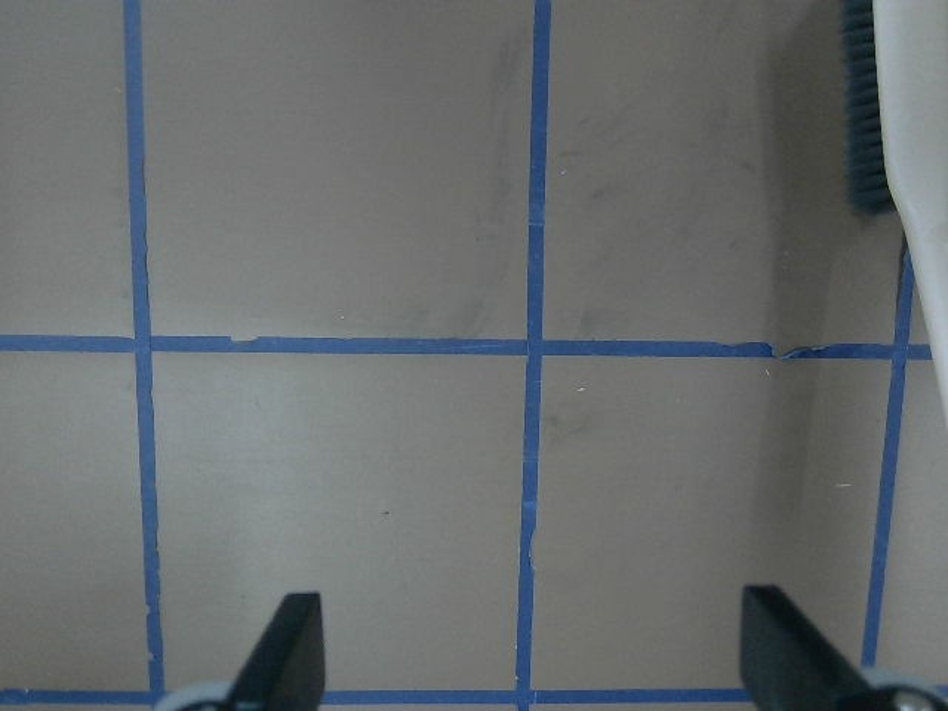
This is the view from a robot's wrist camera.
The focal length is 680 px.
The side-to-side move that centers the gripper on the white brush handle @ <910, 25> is 22 centimeters to the right.
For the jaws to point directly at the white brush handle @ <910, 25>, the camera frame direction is up.
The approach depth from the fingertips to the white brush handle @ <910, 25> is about 22 centimeters.
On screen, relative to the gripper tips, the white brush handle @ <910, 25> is higher.
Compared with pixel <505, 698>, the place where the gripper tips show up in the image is higher.
